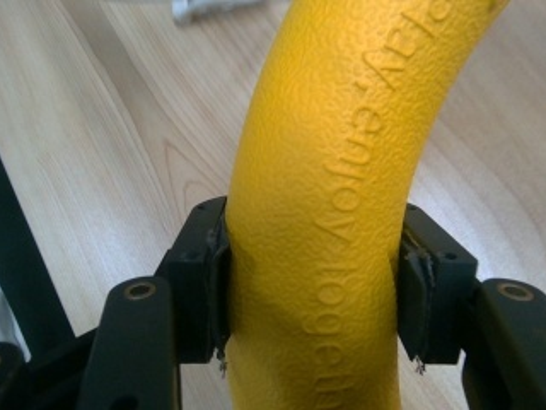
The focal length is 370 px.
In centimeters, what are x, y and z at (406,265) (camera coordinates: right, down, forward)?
(2.6, 1.2, 7.3)

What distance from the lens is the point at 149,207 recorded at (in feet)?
0.707

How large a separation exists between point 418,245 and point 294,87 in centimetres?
4.0

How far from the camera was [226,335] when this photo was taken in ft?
0.258

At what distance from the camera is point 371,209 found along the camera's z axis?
0.064 m

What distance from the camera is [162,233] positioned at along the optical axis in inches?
8.30

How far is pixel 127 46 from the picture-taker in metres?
0.242

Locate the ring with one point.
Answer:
(330,212)

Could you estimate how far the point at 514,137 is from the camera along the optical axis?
18.7cm

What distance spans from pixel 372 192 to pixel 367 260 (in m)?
0.012

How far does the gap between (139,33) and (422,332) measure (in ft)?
0.816

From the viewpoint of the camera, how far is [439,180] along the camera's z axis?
190mm

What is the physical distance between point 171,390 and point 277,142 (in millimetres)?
40

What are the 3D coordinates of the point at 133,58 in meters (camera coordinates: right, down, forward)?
(-0.090, -0.095, 0.239)

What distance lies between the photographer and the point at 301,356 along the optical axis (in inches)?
2.68

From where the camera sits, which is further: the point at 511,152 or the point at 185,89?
the point at 185,89

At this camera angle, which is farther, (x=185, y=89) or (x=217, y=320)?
(x=185, y=89)

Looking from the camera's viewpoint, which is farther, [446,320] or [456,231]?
[456,231]
